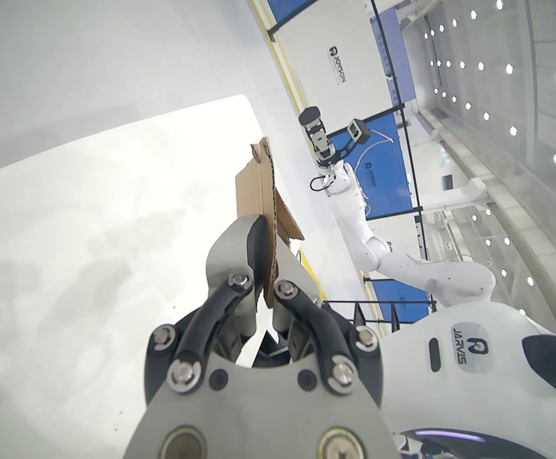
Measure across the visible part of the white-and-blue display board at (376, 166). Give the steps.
Real span ~ 140.0 cm
Edge pixels: (367, 122), (386, 214)
Apparent span = sqrt((386 - 367)**2 + (214 - 122)**2) = 94 px
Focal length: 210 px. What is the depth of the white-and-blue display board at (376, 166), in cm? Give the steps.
Depth = focal length * real span / apparent span = 210 * 140.0 / 94 = 312.8 cm
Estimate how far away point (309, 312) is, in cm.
8.0
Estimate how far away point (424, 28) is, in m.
3.526
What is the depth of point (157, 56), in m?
1.127
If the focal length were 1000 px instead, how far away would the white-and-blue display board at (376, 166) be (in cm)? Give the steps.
Depth = focal length * real span / apparent span = 1000 * 140.0 / 94 = 1489.4 cm
